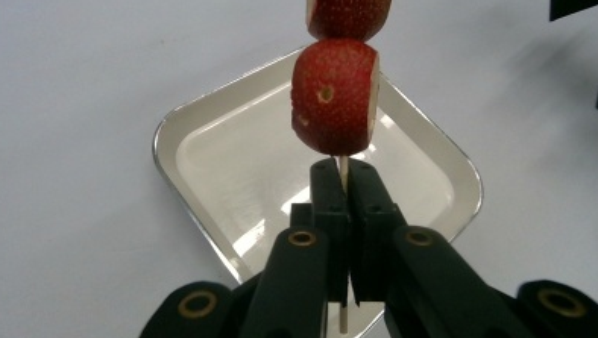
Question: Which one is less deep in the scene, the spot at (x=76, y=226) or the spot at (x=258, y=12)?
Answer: It's the spot at (x=76, y=226).

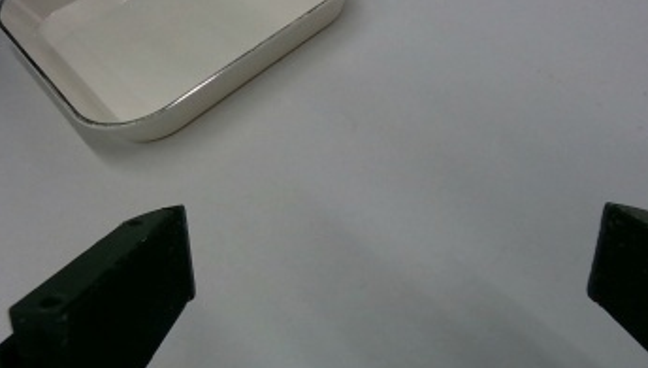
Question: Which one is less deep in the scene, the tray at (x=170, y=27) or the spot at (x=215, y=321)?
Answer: It's the spot at (x=215, y=321).

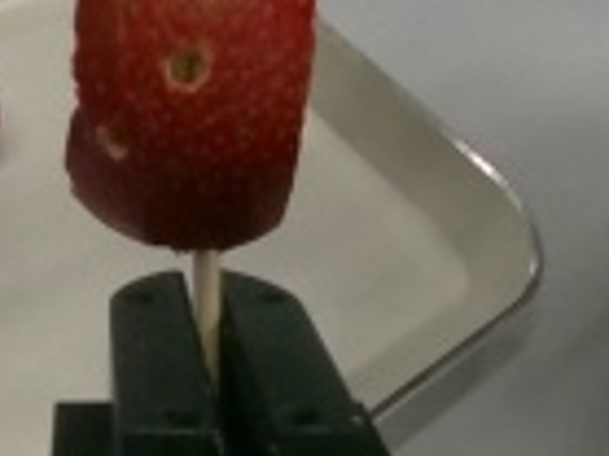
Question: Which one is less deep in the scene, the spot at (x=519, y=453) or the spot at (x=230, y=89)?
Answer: It's the spot at (x=230, y=89).

